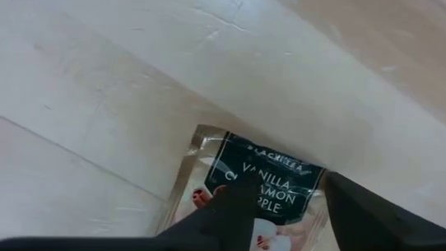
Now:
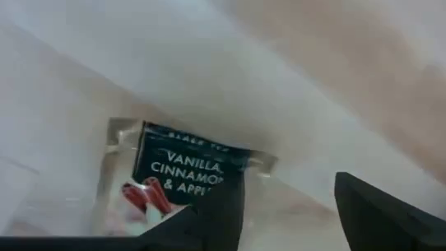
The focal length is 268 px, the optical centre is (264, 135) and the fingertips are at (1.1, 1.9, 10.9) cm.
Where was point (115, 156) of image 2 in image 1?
[194, 160]
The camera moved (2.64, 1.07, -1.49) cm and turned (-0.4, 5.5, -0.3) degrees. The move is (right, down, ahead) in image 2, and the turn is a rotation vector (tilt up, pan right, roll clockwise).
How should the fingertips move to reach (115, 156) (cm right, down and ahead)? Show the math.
In image 1: (194, 160)
Lens distortion: small
Corrected for the turn = (194, 160) rotated by (0.4, -5.5, 0.3) degrees = (166, 158)
Parallax in x = 166 − 115 = 51 px
Pixels from centre = 166 − 264 = -98 px
Depth = (focal length × move right − pixels from centre × move ahead) ÷ parallax = (268 × 2.64 − (-98) × (-1.49)) ÷ 51 = (707.52 − 146.02) ÷ 51 = 561.5 ÷ 51 = 11.0 cm
Right of the camera = (x − centre x) × depth ÷ focal length = (115 − 264) × 11.0 ÷ 268 = -6.1 cm
Down from the camera = (y − centre y) × depth ÷ focal length = (156 − 135) × 11.0 ÷ 268 = 0.9 cm
From the fingertips = (right, down, depth) − fingertips = (-6.1, 0.9, 11.0) − (1.1, 1.9, 10.9) = (-7.2, -1.0, 0.1) cm
If I closed now, would that point be between the fingertips? no
